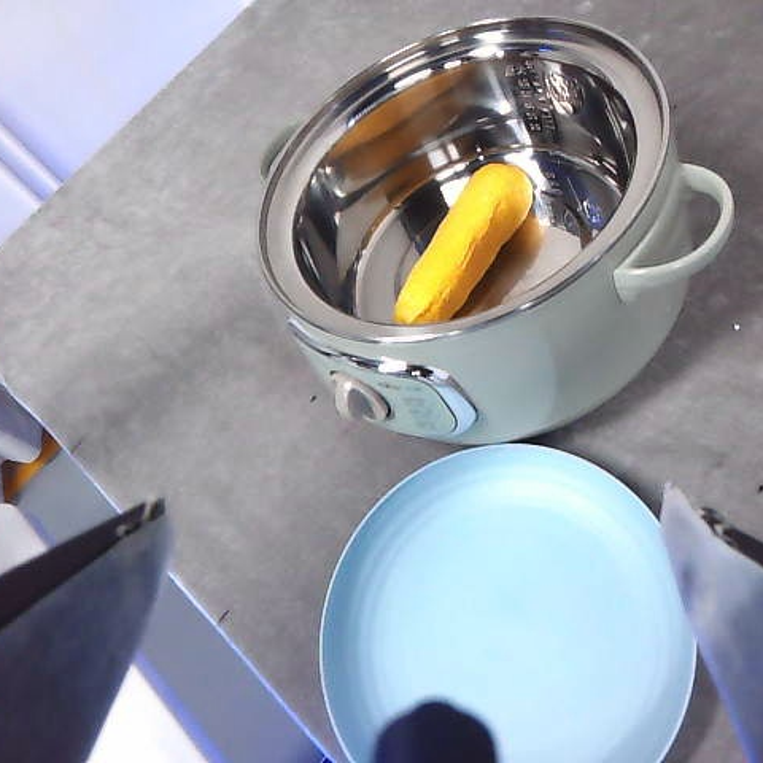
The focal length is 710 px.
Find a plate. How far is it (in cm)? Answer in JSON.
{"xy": [382, 638], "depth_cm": 41.1}
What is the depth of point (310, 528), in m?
0.471
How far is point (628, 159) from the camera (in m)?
0.400
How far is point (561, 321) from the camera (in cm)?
34.9
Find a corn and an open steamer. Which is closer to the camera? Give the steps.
Corn: pixel (463, 242), depth ≈ 43.4 cm
Open steamer: pixel (539, 374), depth ≈ 37.5 cm
Comparison: 37.5 < 43.4
Closer to the camera: open steamer
